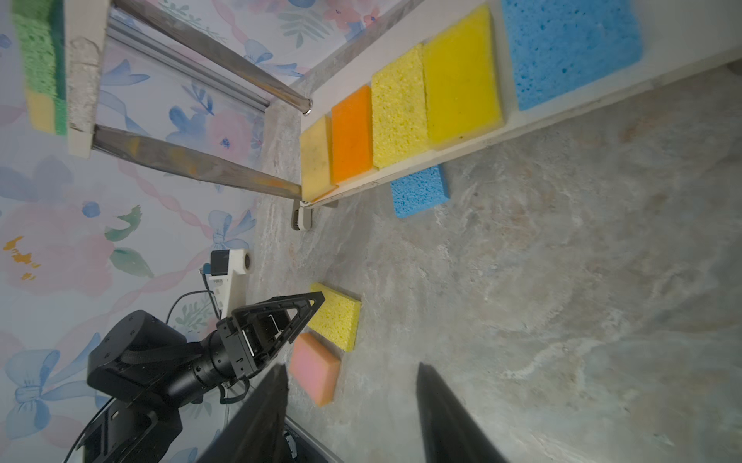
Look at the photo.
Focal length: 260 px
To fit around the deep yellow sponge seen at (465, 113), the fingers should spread 7.0cm.
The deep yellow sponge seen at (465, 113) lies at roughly 25.2cm from the camera.
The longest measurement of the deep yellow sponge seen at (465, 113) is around 11.6cm.
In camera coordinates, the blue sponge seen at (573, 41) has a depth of 20.3cm.
